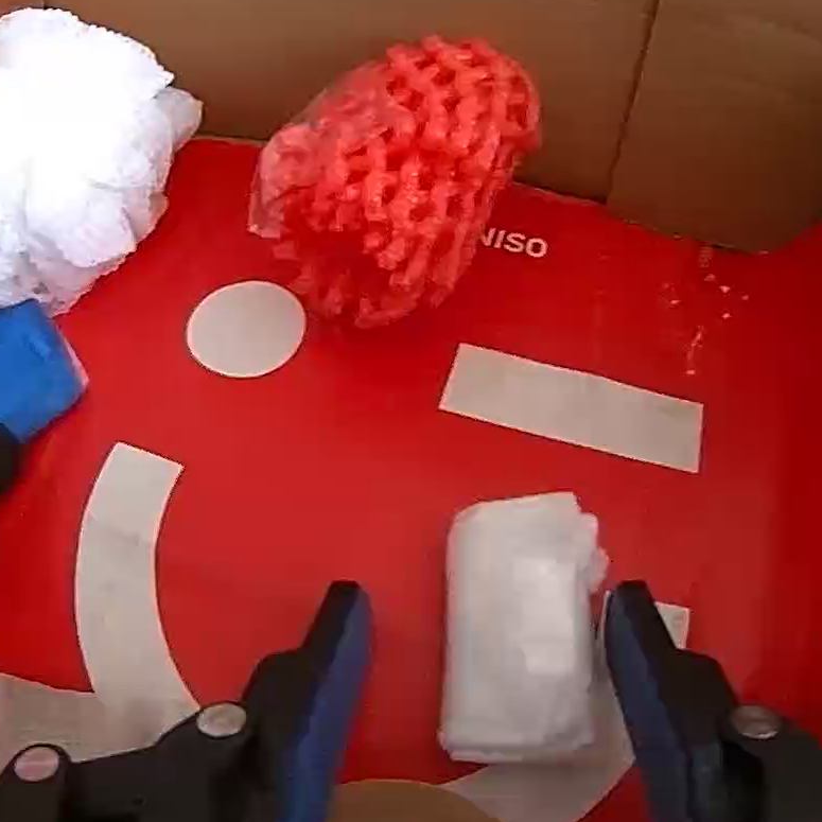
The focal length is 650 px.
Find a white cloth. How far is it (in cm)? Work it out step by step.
Position in the image: (527, 566)
Edge pixels: (446, 624), (592, 630)
Span in the image = sqrt((592 - 446)^2 + (630 - 624)^2) = 146 px
Physical span: about 2.7 cm
Distance = focal length * physical span / span in the image = 650 * 2.7 / 146 = 12.0 cm
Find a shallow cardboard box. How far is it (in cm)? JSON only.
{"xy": [757, 11], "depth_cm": 12.4}
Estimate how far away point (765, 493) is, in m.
0.146
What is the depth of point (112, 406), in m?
0.143
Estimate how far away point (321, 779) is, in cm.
8.0
